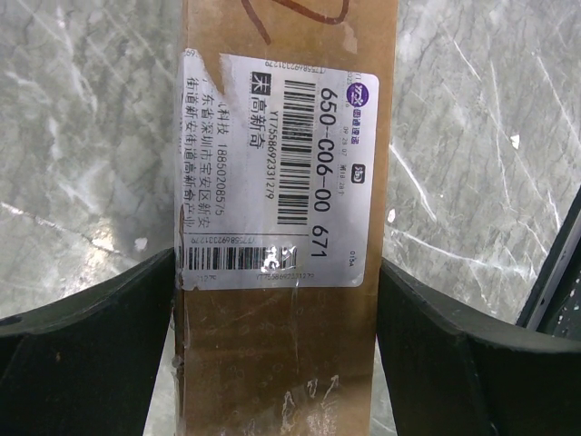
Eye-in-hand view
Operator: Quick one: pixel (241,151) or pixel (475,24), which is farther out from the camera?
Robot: The farther one is pixel (475,24).
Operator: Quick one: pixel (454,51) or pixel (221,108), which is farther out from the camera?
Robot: The farther one is pixel (454,51).
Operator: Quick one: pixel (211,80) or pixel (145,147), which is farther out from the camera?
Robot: The farther one is pixel (145,147).
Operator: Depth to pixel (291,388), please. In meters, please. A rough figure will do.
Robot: The camera is 0.12 m from pixel (291,388).
